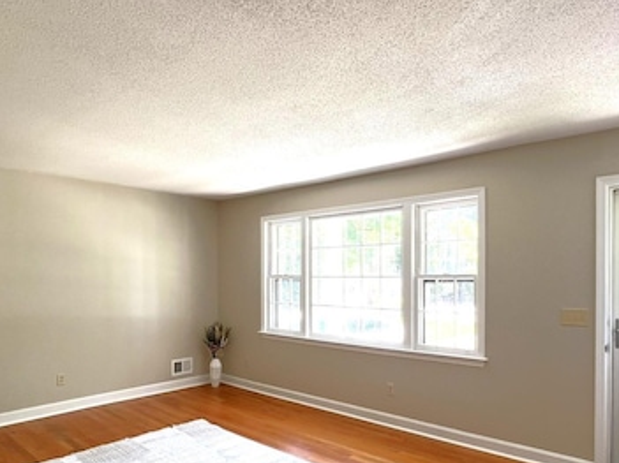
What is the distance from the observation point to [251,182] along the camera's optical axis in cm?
489

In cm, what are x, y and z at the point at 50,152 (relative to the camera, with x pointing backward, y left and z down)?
(-377, 213, -62)

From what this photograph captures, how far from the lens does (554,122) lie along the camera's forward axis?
3017 mm

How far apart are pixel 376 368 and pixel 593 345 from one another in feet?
6.09

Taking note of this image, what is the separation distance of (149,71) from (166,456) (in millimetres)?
2738

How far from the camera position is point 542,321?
3.27 m

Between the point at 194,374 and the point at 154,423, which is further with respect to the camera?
the point at 194,374

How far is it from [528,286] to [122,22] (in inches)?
122

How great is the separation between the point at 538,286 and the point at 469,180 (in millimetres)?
1028

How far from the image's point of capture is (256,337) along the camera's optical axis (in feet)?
17.8

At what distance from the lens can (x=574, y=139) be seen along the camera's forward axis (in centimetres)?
328

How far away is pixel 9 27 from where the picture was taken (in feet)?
6.30

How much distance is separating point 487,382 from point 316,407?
1910mm

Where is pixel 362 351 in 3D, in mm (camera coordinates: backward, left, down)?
(-4340, -527, 1223)

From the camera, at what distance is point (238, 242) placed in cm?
580

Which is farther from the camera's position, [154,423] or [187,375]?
[187,375]

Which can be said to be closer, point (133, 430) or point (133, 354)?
point (133, 430)

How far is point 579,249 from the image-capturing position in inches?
125

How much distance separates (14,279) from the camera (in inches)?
169

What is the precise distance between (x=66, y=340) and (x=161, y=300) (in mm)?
1143

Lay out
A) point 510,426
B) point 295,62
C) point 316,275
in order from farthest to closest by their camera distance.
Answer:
point 316,275
point 510,426
point 295,62

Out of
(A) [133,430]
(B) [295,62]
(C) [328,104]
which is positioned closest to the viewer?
(B) [295,62]

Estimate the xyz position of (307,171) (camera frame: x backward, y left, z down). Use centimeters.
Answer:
(-441, 2, -54)
